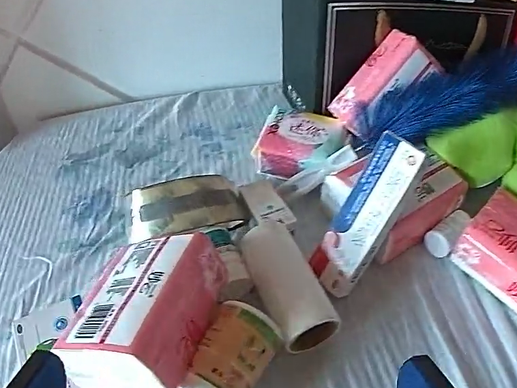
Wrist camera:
Counting items across the picture from one side, which side, right or left, should you count from for the paper roll to be counted after the pink tissue pack?

Left

If you extend the line from the paper roll through the pink tissue pack beyond the pink tissue pack, does it keep heading right or left horizontally?

Left

